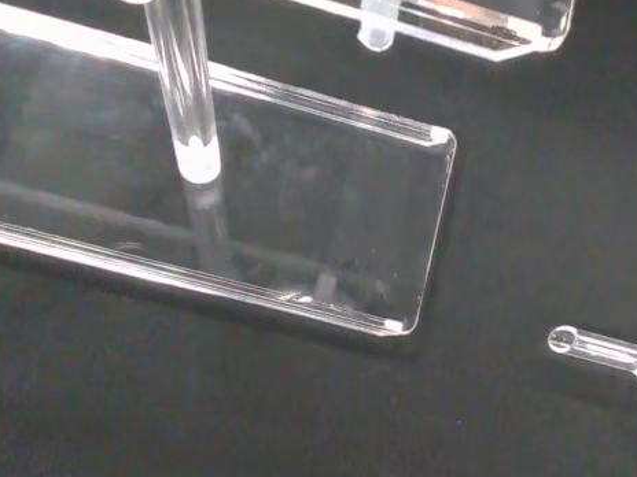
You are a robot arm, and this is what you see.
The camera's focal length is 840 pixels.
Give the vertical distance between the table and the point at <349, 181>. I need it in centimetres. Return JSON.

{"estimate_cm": 0.0}

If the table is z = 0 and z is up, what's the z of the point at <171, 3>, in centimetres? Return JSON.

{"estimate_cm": 11.6}

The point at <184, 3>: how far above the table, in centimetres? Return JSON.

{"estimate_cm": 11.5}

